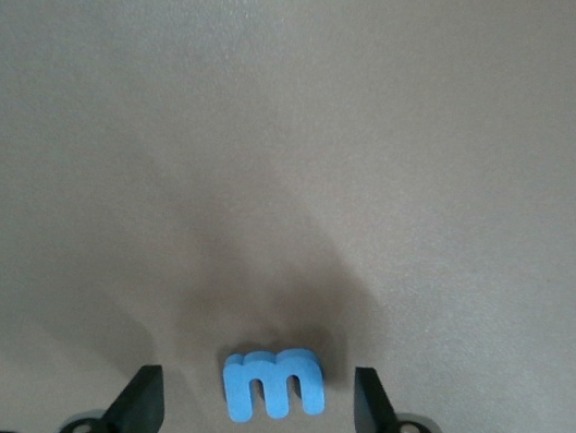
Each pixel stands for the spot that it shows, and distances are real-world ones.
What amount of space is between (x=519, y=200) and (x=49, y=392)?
7.30 inches

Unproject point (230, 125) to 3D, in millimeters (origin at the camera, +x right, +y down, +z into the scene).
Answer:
(-20, -30, 144)

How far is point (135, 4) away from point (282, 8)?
0.156ft

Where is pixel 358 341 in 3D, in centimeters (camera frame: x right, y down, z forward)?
(2.6, 4.6, 15.4)

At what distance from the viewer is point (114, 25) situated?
0.140m

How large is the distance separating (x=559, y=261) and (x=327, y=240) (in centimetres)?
8.5

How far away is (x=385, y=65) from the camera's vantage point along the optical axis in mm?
143

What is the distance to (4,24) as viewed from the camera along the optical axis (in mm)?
139

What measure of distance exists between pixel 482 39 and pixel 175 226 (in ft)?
0.396

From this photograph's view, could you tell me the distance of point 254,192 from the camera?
0.147 metres

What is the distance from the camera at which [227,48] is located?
14.1 cm

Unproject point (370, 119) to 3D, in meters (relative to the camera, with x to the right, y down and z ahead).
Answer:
(0.028, -0.033, 0.145)

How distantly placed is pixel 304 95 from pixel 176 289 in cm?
8.1

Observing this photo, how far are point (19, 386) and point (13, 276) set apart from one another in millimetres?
43

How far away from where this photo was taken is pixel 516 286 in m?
0.152

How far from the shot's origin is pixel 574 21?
0.467 feet

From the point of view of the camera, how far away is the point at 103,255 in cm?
14.8

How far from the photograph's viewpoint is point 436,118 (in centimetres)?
14.5
